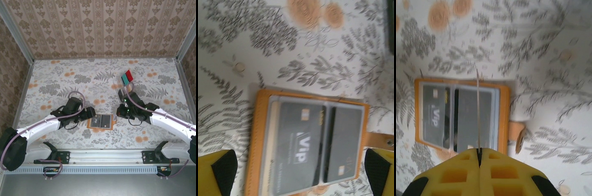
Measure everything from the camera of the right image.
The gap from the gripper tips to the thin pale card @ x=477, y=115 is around 93 mm.
